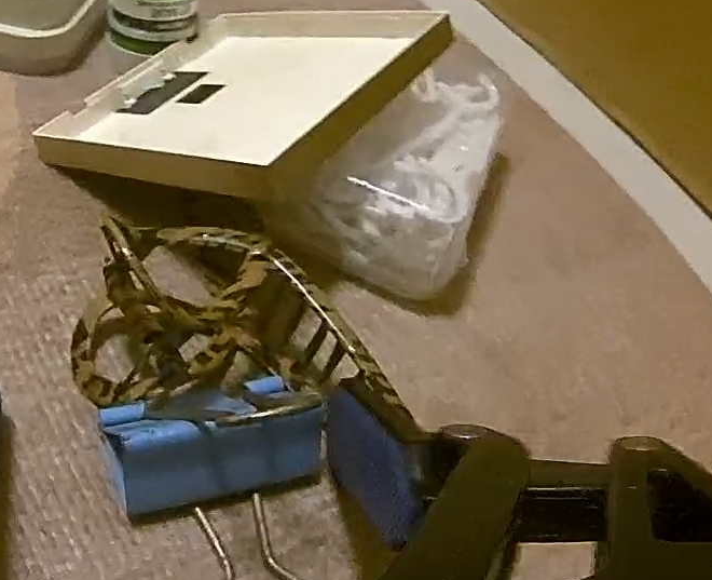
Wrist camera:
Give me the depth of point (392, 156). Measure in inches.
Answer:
About 8.2 in.
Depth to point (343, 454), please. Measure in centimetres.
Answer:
About 12.9 cm.
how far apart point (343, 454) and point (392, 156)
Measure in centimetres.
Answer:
About 10.0 cm.
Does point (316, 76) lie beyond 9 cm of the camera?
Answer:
Yes.
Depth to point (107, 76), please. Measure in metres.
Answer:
About 0.245 m.
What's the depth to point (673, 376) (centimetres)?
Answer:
About 21.0 cm.
